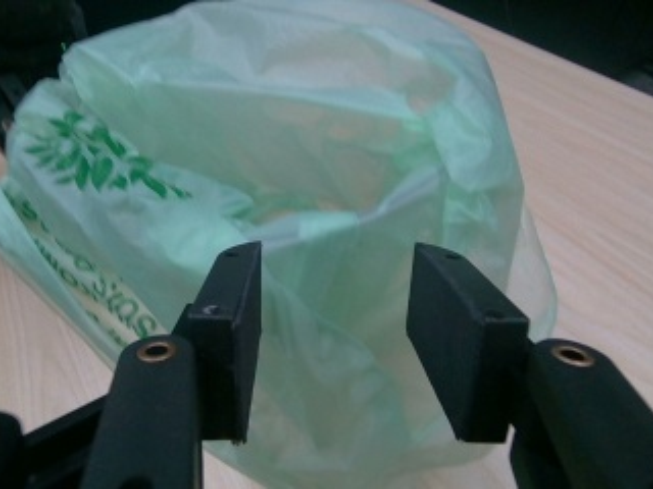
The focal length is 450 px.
Estimate, in the real 3D scene, the distance from the surface at (458, 406) to the surface at (551, 221). [cm] Format: JSON Answer: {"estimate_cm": 29}
Estimate, in the real 3D scene, the distance from the surface at (272, 304) to the surface at (492, 359). [cm] Format: JSON Answer: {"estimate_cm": 5}
Estimate, in the real 3D scene, the distance from the surface at (527, 435) to the surface at (554, 111). [cm] Format: JSON Answer: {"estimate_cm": 41}
Camera-wise, the surface at (631, 314) or the surface at (458, 406), which is closer? Format: JSON Answer: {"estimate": "surface at (458, 406)"}
The surface at (527, 435) or the surface at (551, 221), which one's closer? Format: JSON Answer: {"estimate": "surface at (527, 435)"}
Camera-to-surface at (492, 359) range, in cm? Format: JSON Answer: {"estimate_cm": 7}
Between the surface at (554, 111) and the surface at (272, 304), which is nearer the lens? Format: JSON Answer: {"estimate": "surface at (272, 304)"}
